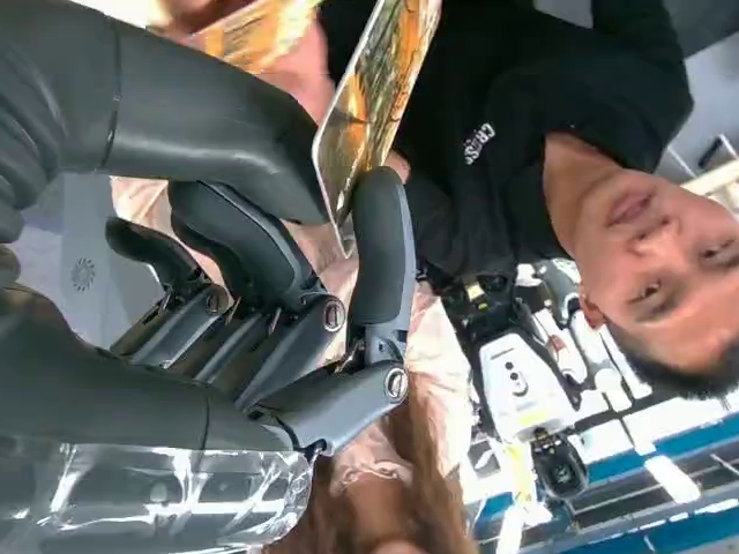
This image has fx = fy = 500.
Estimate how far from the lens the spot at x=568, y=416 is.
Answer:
72.5 in.
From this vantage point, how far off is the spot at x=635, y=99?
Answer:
23.0 in.
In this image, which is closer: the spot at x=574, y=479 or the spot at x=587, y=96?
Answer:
The spot at x=587, y=96.
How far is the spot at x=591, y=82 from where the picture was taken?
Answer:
23.0 in.
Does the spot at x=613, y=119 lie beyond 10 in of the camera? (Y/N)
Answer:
Y.
